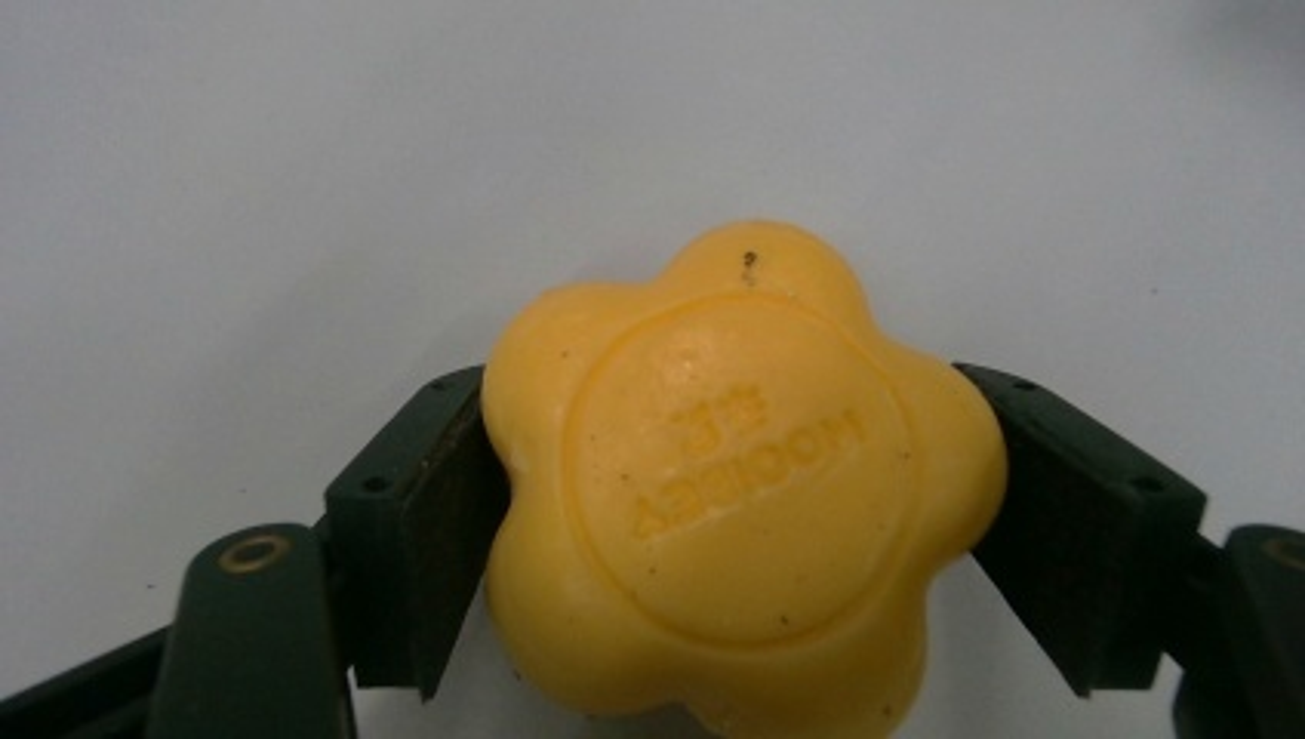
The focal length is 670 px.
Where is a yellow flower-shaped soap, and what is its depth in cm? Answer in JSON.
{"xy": [755, 457], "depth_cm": 6.3}
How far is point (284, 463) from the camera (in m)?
0.108
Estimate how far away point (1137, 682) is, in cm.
6.9
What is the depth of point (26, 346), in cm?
11.3
